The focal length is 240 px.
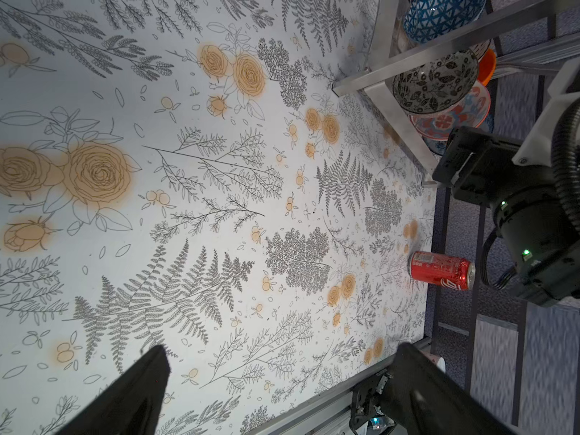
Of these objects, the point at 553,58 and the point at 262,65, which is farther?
the point at 553,58

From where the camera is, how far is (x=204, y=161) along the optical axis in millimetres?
233

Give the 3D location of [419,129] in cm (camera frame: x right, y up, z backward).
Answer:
(25.3, 16.3, -49.3)

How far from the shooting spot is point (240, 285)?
0.269 m

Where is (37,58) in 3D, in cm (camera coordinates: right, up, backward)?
(-16.4, 9.6, -15.0)

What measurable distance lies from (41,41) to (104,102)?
4.4 cm

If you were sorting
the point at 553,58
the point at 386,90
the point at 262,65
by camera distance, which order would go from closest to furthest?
the point at 262,65
the point at 386,90
the point at 553,58

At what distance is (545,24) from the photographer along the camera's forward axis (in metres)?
0.630

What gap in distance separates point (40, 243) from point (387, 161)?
506 millimetres

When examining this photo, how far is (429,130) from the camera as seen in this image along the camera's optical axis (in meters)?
0.487

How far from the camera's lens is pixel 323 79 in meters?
0.348

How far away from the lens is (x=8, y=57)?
0.464 ft

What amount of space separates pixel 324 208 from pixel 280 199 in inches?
3.38

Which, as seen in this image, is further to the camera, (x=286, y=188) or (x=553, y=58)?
(x=553, y=58)

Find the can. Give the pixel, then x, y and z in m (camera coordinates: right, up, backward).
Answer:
(442,269), at (0.319, -0.103, -0.532)

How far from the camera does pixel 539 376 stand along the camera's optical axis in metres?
0.578

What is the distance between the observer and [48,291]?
6.27 inches

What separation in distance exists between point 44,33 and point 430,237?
0.785 meters
